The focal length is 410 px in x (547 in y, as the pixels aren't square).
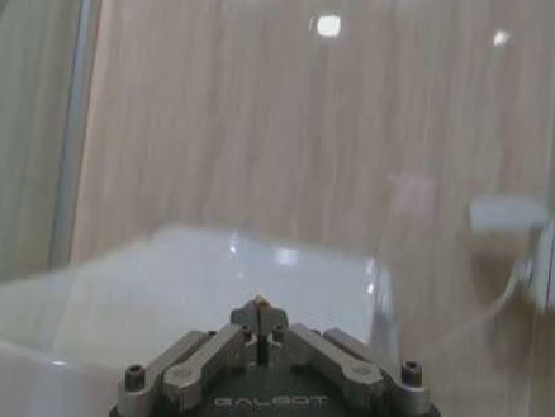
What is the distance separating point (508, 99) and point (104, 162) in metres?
0.909

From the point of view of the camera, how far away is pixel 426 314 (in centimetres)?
84.0

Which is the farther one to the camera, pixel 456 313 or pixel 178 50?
pixel 178 50

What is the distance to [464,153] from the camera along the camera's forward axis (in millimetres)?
840

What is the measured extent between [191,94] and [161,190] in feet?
0.626

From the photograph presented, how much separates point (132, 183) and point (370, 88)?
58.4 cm

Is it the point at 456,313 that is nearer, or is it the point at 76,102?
the point at 456,313

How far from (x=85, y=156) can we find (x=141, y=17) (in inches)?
12.13

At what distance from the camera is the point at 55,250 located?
0.996m

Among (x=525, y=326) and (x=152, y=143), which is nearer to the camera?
(x=525, y=326)

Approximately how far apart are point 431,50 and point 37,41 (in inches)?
34.77

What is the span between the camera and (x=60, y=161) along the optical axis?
99.4cm

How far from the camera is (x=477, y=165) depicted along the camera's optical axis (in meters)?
0.832

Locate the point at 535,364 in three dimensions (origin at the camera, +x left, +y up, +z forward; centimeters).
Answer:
(-46.1, -21.0, 77.8)

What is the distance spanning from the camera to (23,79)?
2.923 ft

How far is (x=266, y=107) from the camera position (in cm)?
94.7

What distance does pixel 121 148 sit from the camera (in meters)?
1.009

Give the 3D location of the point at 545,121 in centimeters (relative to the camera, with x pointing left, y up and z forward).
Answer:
(-50.2, 12.4, 80.9)

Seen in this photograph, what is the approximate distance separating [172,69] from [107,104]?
192 mm

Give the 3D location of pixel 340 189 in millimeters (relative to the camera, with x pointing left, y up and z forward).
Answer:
(-133, 31, 898)

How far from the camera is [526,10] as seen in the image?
33.00 inches
